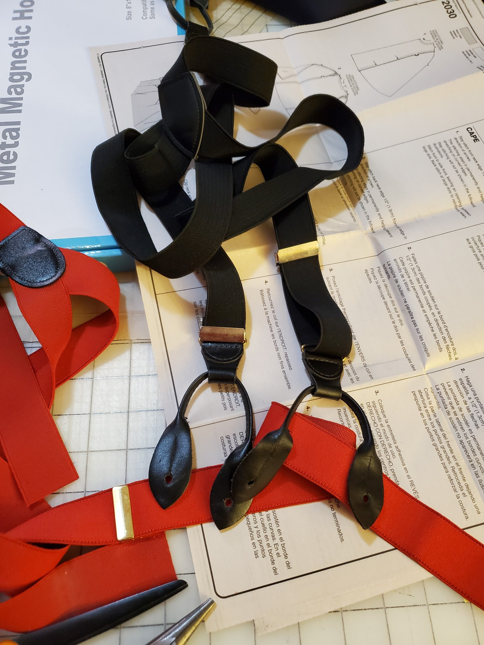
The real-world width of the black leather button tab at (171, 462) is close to 2.7 centimeters.
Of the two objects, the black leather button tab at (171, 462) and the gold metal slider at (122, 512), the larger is the black leather button tab.
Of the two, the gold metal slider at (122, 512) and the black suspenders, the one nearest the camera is the gold metal slider.
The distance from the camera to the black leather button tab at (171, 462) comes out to 39.6 centimeters.
